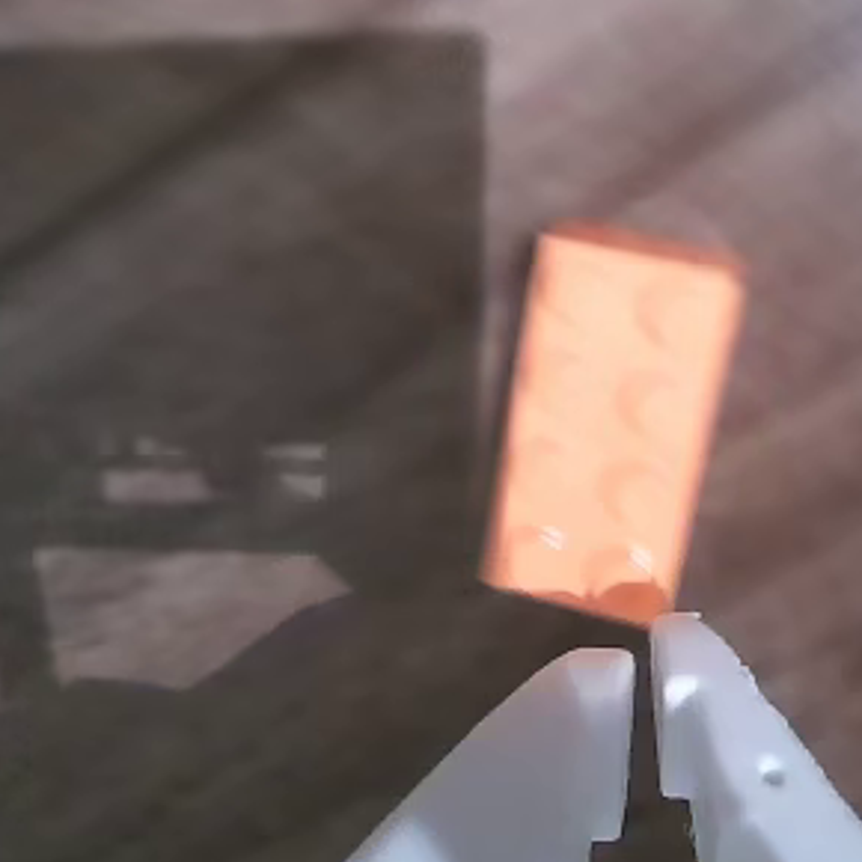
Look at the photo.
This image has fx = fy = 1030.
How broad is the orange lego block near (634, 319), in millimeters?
Close to 17 mm.
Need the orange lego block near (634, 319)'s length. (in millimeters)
Around 32 mm long.
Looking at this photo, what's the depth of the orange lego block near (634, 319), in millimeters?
I'd say 85 mm.
